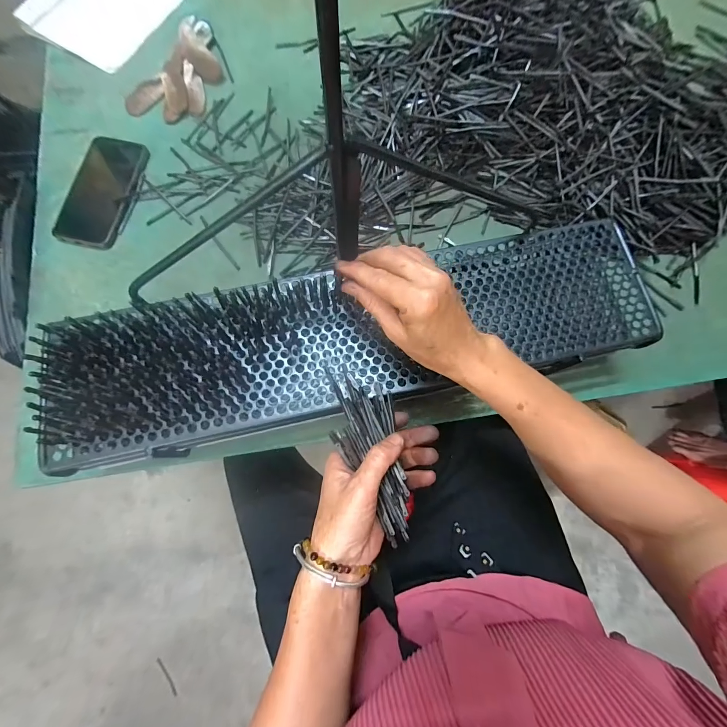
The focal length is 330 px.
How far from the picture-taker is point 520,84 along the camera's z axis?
44.6cm

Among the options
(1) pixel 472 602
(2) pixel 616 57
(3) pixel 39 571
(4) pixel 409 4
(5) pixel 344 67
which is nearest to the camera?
(1) pixel 472 602

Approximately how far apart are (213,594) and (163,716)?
305mm

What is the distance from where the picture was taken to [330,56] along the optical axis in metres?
0.15

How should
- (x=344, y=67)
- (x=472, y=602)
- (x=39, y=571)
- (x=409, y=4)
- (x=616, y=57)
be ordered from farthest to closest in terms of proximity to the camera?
(x=39, y=571) → (x=409, y=4) → (x=344, y=67) → (x=616, y=57) → (x=472, y=602)

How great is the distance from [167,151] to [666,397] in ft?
4.60

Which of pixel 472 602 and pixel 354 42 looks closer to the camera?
pixel 472 602

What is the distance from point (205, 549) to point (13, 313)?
74.2 centimetres

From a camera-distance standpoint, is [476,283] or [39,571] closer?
[476,283]

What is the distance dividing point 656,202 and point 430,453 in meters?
0.47

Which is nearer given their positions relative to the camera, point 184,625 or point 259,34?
point 259,34

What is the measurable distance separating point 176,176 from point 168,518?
893 mm

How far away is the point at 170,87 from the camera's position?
1.606 feet

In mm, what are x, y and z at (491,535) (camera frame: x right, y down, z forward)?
(158, 212, 404)

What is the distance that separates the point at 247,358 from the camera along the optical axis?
0.32 meters

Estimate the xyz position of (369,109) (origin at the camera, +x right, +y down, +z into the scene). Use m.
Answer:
(0.009, -0.380, 0.491)

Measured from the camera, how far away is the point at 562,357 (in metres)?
0.33

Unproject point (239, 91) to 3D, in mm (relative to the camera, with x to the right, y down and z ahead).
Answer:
(-189, -417, 502)

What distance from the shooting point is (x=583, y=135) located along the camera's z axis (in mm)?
435

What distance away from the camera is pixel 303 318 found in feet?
1.08

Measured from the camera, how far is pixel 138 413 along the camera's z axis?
302 mm

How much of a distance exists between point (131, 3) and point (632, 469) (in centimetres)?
91.3

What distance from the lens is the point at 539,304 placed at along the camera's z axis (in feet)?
1.12
